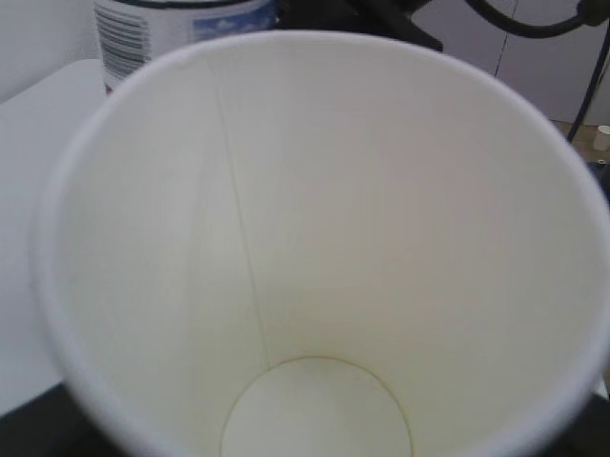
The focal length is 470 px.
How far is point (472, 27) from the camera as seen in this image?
4.893 ft

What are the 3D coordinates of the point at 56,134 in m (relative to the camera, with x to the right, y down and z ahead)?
(-0.261, -0.082, 0.497)

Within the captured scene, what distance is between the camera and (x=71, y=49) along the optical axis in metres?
0.648

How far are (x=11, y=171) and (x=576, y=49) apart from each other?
61.93 inches

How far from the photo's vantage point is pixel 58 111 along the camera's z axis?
1.760ft

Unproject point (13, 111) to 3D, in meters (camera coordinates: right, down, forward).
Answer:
(-0.327, -0.114, 0.532)

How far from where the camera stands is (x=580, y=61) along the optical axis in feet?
4.840

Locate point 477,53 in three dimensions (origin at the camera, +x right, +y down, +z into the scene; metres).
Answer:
(0.564, -0.521, 1.542)

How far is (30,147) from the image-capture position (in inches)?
18.69

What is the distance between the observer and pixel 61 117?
20.67 inches

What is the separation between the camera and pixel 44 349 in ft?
0.964

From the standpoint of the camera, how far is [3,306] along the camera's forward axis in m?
0.320

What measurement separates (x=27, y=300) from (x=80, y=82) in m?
0.366

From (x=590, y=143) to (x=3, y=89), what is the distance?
5.707ft

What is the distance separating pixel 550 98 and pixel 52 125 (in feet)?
5.102

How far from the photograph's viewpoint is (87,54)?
67.4 cm
